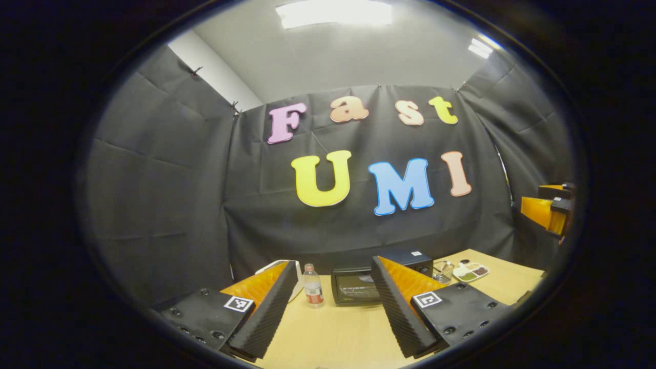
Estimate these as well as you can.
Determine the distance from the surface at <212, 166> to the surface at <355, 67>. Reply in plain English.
Taking depth into account, the surface at <212, 166> and the surface at <355, 67> are 229.6 cm apart.
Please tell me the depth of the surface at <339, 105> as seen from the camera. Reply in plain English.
Looking through the camera, the surface at <339, 105> is about 103.2 cm away.
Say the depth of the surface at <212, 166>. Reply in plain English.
Measured from the camera, the surface at <212, 166> is 88.4 cm away.
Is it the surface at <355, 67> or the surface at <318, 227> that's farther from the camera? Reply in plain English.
Of the surface at <355, 67> and the surface at <318, 227>, the one farther from the camera is the surface at <355, 67>.
